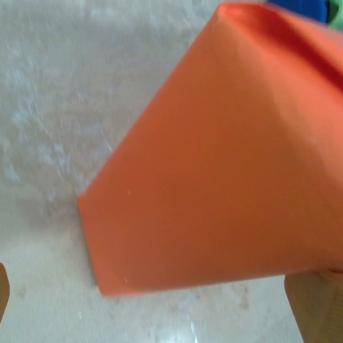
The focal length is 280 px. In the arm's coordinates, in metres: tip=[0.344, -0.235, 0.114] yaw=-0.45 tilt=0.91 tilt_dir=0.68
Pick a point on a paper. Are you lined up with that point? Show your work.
Paper: pixel (237, 164)
Spot straight below the gripper: (68, 269)
Error right in the image ≈ 0.010 m
Error up in the image ≈ 0.028 m
Image right, in the arm's axes = (cos(yaw), sin(yaw)) = (cos(-0.45), sin(-0.45)) = (0.900, -0.435)
Image up, in the arm's axes = (-sin(yaw), cos(yaw)) = (0.435, 0.900)
Move = error right × image right + error up × image up = 0.010 × (0.900, -0.435) + 0.028 × (0.435, 0.900) = (0.021, 0.021) m
Goal = tip + move = (0.344, -0.235) + (0.021, 0.021) = (0.365, -0.214) m
Length of the move = √(0.021² + 0.021²) = 0.030 m
Lined up (within 0.02 m)? 0.030 ≥ 0.02, so no
